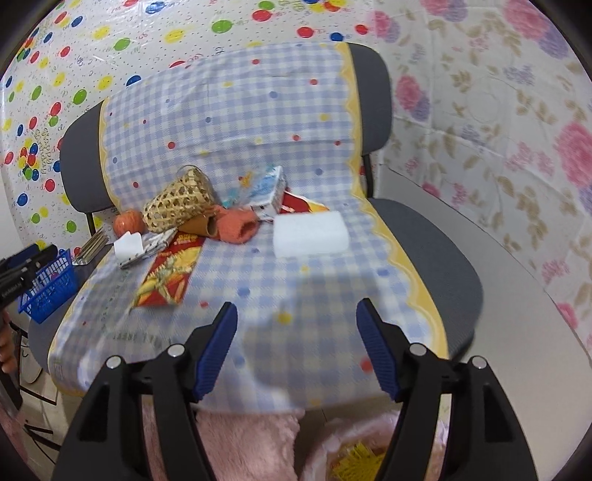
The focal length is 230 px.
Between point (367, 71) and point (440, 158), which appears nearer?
point (367, 71)

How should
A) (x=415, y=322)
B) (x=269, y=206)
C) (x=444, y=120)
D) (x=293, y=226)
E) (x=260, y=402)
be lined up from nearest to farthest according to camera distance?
(x=260, y=402)
(x=415, y=322)
(x=293, y=226)
(x=269, y=206)
(x=444, y=120)

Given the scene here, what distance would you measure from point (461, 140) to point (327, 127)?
326mm

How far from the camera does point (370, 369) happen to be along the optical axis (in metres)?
0.18

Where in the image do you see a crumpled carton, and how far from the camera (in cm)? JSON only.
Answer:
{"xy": [269, 192], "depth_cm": 37.2}

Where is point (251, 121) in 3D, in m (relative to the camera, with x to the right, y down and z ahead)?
(-0.083, -0.243, 0.379)

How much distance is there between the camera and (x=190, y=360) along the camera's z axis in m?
0.07

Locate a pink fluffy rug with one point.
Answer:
[241,444]

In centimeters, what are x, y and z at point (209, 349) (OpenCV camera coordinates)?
(-3.3, 3.8, 7.7)

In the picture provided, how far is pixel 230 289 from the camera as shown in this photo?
0.27 meters

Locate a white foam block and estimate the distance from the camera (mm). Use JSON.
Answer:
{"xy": [309, 235], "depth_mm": 301}

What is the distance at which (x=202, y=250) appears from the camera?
327 millimetres

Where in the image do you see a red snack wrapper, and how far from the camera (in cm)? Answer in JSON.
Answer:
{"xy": [171, 266], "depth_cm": 29.0}

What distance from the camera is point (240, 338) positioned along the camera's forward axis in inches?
8.37

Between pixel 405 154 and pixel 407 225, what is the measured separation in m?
0.39

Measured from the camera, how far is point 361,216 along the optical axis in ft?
1.25

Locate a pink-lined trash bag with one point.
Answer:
(355,455)

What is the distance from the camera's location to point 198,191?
0.35m

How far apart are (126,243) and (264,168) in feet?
0.98

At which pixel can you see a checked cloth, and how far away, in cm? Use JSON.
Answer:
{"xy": [296, 122], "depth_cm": 38.7}

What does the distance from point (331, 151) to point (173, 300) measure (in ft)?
1.25

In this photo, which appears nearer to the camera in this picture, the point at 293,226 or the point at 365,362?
the point at 365,362

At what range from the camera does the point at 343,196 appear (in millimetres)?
455
